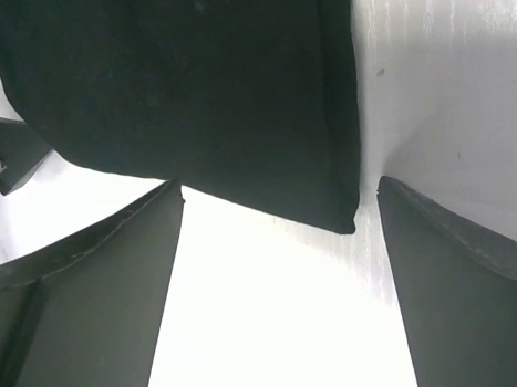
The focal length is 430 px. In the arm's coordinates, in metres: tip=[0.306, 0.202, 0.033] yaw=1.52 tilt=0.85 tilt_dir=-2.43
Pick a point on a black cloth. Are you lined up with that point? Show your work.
Black cloth: at (166, 6)
Going straight down, the gripper lands at: (300, 179)
Error right in the picture ≈ -0.071 m
Error up in the picture ≈ 0.059 m
Picture right, in the arm's axes = (cos(yaw), sin(yaw)) = (cos(1.52), sin(1.52)) = (0.051, 0.999)
Picture up, in the arm's axes = (-sin(yaw), cos(yaw)) = (-0.999, 0.051)
Move = error right * picture right + error up * picture up = -0.071 * (0.051, 0.999) + 0.059 * (-0.999, 0.051) = (-0.063, -0.068) m
New position = tip + move = (0.306, 0.202) + (-0.063, -0.068) = (0.243, 0.134) m
Distance to move = sqrt((-0.063)^2 + (-0.068)^2) = 0.093 m
Lined up (within 0.02 m)? 0.093 >= 0.02, so no
